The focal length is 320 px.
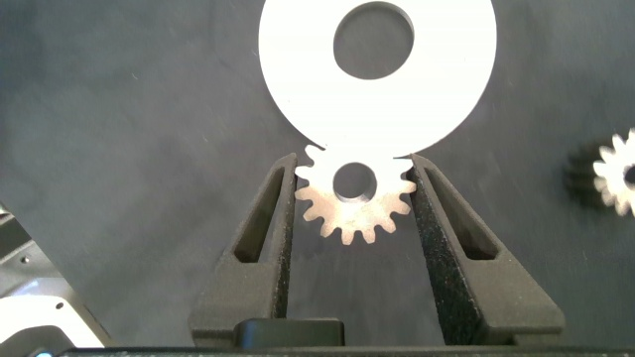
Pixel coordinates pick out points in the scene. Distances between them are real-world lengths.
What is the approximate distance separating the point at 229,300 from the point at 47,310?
0.349 metres

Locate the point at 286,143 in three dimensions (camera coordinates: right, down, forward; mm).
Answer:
(-23, -23, 207)

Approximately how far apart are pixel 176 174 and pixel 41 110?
11.4cm

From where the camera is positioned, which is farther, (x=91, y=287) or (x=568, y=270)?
(x=91, y=287)

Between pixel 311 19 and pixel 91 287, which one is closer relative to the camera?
pixel 311 19

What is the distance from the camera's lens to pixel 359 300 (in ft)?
0.680

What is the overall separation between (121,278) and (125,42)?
0.165 meters

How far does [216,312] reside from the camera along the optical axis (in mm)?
65

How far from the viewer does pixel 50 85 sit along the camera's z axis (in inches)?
9.03

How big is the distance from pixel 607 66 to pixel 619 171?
64 mm

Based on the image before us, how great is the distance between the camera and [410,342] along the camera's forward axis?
20.4 centimetres

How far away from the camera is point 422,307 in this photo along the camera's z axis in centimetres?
20.2

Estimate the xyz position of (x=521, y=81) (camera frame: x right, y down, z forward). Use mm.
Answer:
(118, -57, 189)

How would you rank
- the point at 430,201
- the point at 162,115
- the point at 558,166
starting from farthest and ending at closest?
1. the point at 162,115
2. the point at 558,166
3. the point at 430,201

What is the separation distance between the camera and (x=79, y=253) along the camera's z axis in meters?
0.231

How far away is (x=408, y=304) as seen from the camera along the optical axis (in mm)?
203

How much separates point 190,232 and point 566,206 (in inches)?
9.31

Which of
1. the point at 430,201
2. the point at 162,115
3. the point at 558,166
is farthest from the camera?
the point at 162,115

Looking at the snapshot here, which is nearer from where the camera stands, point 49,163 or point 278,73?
point 278,73

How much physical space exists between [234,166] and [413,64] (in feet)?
0.422

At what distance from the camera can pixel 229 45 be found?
209mm

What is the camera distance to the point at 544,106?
18.8 centimetres

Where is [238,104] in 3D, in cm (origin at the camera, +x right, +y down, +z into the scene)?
(-5.4, -4.9, 21.0)
